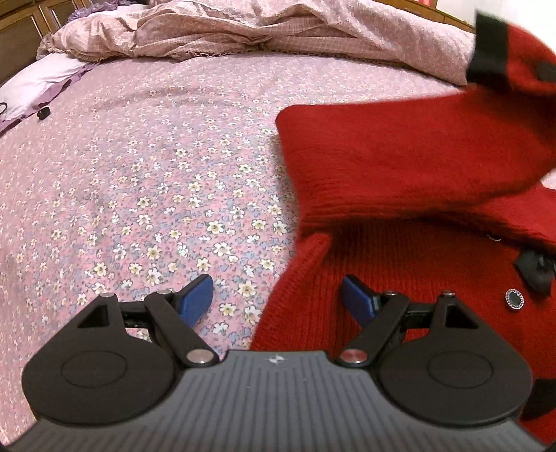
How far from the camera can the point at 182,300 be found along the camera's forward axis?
103mm

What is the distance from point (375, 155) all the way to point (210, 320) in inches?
6.17

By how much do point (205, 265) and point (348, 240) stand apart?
96 mm

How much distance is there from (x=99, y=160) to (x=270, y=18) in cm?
45.0

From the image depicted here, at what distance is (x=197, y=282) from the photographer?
4.92 inches

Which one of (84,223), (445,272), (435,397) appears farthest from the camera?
(84,223)

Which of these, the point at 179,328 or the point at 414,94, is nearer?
the point at 179,328

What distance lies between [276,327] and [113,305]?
0.078 meters

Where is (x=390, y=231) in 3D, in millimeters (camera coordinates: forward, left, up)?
(174, -80, -10)

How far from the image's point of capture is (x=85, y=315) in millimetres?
70

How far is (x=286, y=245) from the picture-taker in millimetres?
183

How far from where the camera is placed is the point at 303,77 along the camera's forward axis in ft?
1.340

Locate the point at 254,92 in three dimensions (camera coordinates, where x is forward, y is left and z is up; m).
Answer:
(0.350, 0.035, 0.185)

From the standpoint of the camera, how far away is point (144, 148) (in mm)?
247

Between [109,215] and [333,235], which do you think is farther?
[109,215]

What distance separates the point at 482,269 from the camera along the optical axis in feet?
0.504

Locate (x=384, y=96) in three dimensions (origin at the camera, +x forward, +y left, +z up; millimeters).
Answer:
(383, -183, 208)

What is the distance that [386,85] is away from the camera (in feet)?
1.394

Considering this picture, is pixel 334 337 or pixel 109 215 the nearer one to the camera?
pixel 334 337

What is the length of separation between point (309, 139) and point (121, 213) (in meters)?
0.165

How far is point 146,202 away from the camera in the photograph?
198 mm

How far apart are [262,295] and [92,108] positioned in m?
0.417

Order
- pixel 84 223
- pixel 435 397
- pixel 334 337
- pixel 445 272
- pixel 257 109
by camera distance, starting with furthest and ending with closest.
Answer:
pixel 257 109
pixel 84 223
pixel 445 272
pixel 334 337
pixel 435 397
